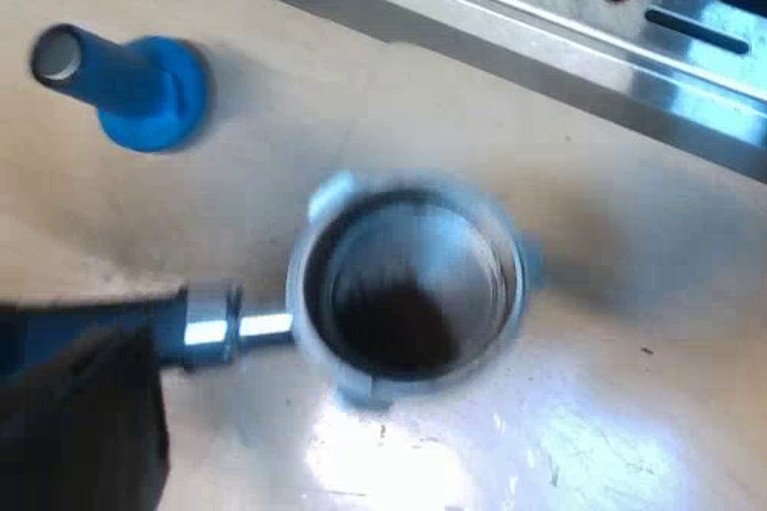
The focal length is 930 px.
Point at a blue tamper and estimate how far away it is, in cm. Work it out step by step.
Position in the image: (138, 89)
Opposite edges: (36, 80), (211, 102)
Apparent span = √((211 - 36)² + (102 - 80)²) = 176 px
Actual span ≈ 7.3 cm
Depth = focal length × actual span / apparent span = 930 × 7.3 / 176 = 38.6 cm
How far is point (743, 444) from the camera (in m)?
0.35
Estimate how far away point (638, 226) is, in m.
0.36
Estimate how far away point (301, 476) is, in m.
0.38
